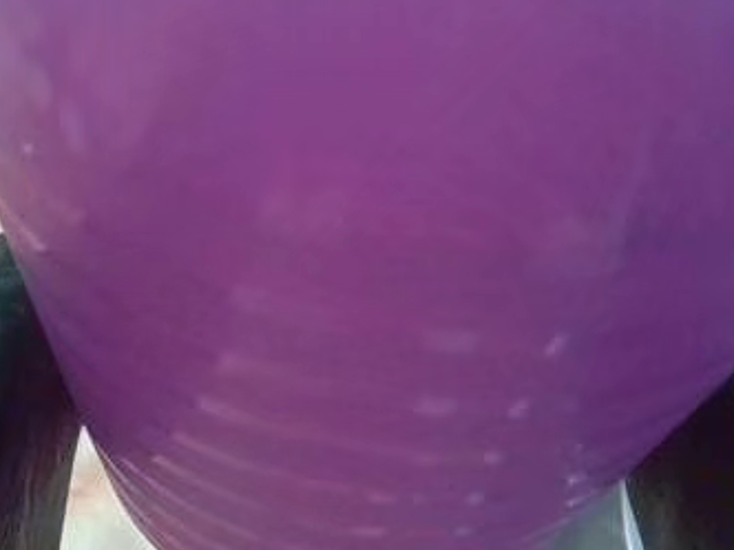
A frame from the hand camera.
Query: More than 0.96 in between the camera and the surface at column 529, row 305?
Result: Yes
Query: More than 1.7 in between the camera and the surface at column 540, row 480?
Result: Yes
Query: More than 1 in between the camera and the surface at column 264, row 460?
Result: Yes
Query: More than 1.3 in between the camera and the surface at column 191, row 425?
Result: Yes
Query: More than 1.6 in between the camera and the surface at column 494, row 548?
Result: Yes
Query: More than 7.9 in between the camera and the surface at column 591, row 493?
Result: No
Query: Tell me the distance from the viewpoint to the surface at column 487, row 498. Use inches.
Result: 2.8
